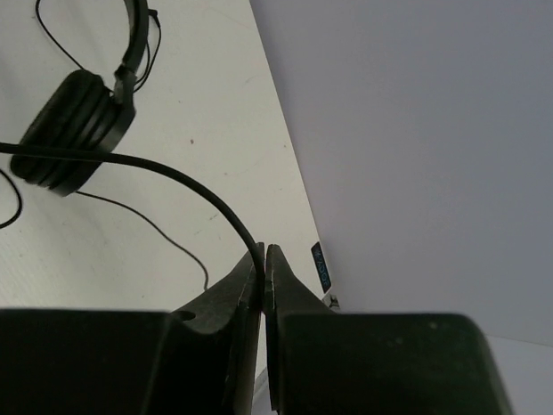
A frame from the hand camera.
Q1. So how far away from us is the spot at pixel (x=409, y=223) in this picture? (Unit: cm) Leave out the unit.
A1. 59.5

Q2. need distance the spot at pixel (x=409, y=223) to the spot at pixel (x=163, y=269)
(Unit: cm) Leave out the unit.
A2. 40.5

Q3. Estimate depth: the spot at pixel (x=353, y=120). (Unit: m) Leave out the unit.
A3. 0.579

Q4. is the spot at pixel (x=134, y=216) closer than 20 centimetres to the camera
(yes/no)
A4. no

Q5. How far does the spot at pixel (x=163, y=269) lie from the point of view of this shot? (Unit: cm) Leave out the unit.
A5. 45.2

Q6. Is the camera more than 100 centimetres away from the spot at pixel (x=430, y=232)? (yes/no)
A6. no

